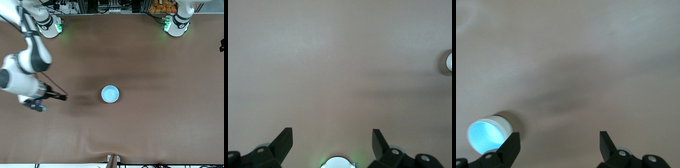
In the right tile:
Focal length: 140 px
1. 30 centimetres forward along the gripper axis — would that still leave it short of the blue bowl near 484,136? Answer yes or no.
No
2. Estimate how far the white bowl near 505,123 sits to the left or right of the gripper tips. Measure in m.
From here, 0.179 metres to the left.
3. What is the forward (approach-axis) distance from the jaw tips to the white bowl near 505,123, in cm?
23.6 centimetres ahead.
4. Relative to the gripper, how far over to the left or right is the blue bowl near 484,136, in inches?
Probably 9.8 inches to the left.
